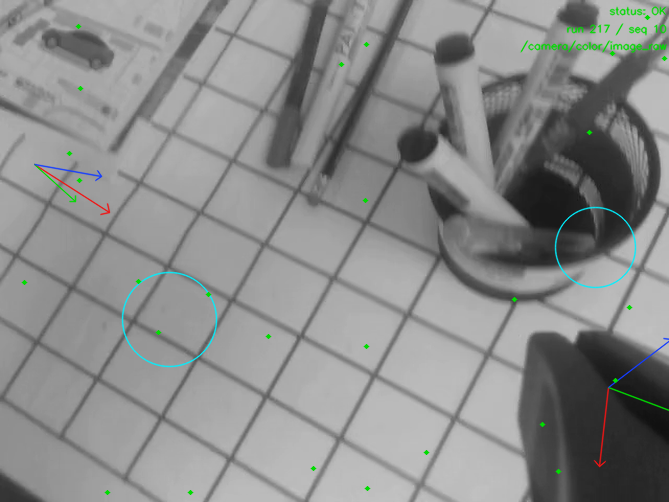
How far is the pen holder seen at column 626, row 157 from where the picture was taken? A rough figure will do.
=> It's 266 mm away.
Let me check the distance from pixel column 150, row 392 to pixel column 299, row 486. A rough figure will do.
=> Roughly 102 mm.
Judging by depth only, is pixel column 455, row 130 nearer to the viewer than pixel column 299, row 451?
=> yes
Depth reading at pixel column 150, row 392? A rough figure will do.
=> 367 mm or so.
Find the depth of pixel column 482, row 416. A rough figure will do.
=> 329 mm or so.
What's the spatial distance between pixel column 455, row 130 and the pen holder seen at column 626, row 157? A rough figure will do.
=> Straight line: 72 mm.
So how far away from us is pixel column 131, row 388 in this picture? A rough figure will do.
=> Roughly 370 mm.
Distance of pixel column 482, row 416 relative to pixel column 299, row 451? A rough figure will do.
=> Straight line: 99 mm.
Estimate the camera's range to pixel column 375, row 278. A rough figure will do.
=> Estimated at 360 mm.
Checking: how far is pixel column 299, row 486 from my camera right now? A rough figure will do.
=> It's 339 mm away.
